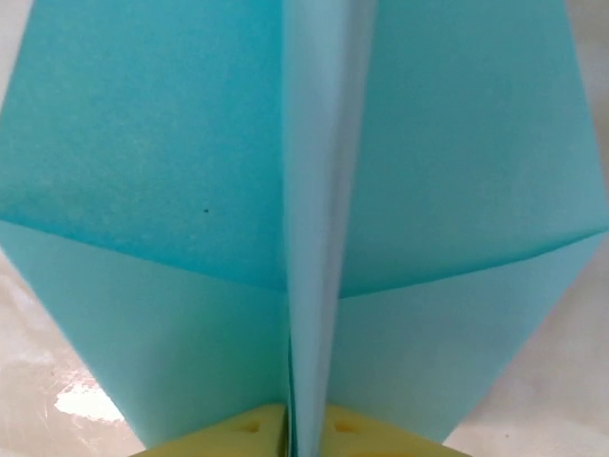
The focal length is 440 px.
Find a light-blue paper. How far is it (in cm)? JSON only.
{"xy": [191, 127], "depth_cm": 7.5}
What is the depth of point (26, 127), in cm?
7.5
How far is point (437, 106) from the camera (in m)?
0.073
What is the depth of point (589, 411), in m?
0.091
